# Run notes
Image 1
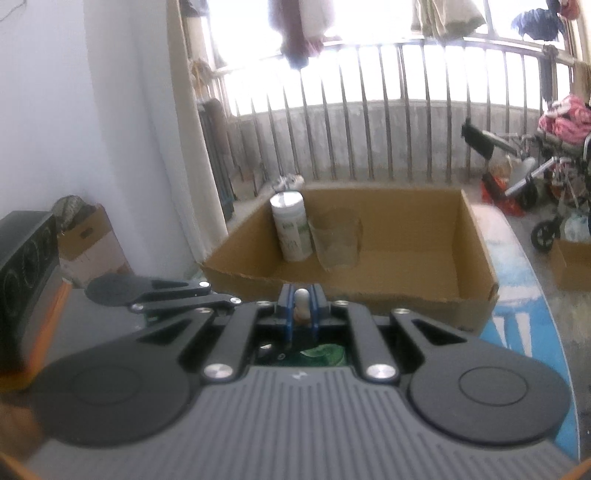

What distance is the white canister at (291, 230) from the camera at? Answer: Approximately 0.44 m
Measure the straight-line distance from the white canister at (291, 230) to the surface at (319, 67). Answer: Approximately 1.82 m
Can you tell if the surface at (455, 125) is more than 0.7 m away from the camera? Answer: Yes
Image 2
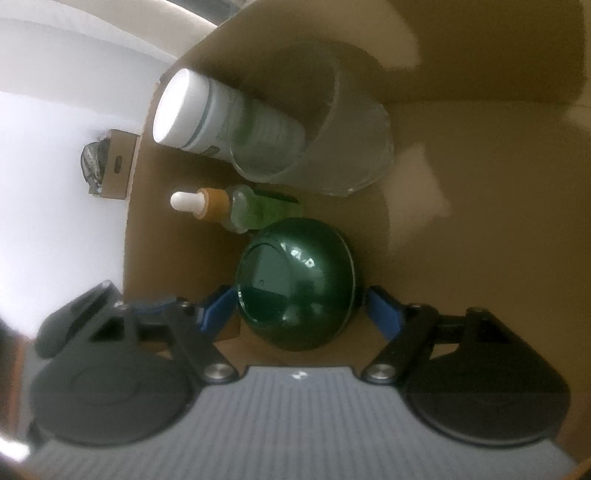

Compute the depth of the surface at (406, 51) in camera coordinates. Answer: Approximately 0.12 m
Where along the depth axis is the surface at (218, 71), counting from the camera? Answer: Approximately 0.16 m
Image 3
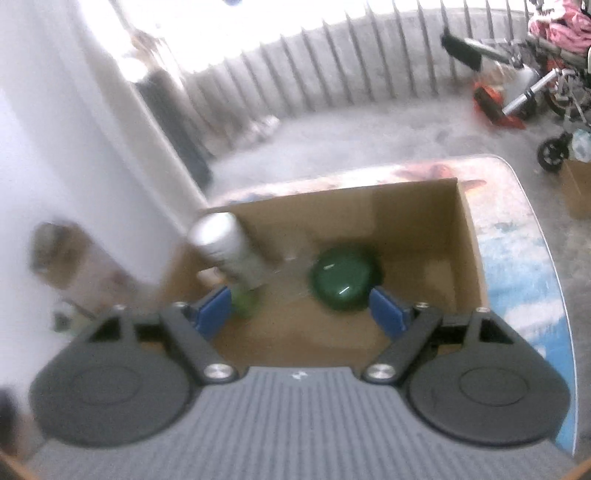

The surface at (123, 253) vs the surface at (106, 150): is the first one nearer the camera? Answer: No
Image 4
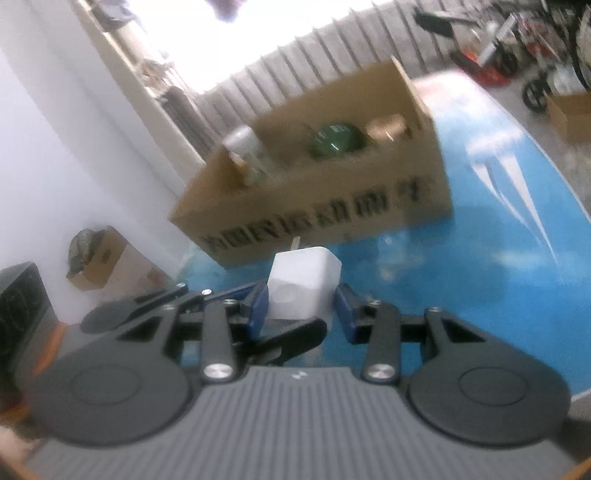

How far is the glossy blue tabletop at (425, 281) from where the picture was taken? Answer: Approximately 0.23 m
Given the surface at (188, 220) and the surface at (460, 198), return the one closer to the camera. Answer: The surface at (460, 198)
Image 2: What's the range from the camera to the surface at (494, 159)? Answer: Approximately 0.13 m
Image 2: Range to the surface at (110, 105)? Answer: Approximately 0.74 m
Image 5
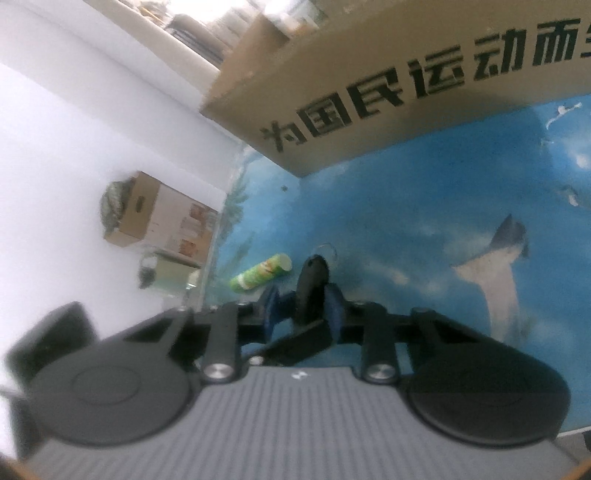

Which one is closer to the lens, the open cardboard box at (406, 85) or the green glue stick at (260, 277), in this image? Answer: The open cardboard box
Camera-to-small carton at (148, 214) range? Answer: Approximately 1.15 m
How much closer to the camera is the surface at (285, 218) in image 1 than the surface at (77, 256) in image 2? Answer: 0.81 m
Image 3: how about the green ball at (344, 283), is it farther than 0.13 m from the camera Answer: Yes
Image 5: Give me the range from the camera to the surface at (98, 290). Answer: Approximately 1.25 m
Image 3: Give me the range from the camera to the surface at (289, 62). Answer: Approximately 1.66 m
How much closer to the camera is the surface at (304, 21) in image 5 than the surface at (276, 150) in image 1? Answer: 2.01 m
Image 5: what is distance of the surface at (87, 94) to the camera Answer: Approximately 0.72 m
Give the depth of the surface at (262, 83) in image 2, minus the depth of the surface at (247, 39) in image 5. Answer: -0.07 m
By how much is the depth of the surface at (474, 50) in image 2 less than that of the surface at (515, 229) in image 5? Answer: 0.02 m
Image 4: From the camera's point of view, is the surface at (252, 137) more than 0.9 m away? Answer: No
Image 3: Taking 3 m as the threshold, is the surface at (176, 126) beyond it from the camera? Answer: No
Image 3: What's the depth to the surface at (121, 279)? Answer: Approximately 1.21 m
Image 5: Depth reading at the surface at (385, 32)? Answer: Approximately 0.11 m
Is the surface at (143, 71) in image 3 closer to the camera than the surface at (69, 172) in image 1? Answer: No
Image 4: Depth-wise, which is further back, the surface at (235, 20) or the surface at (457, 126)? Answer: The surface at (235, 20)
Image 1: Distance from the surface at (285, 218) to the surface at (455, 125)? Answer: Approximately 1.79 m
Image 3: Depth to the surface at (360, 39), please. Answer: Approximately 1.42 m
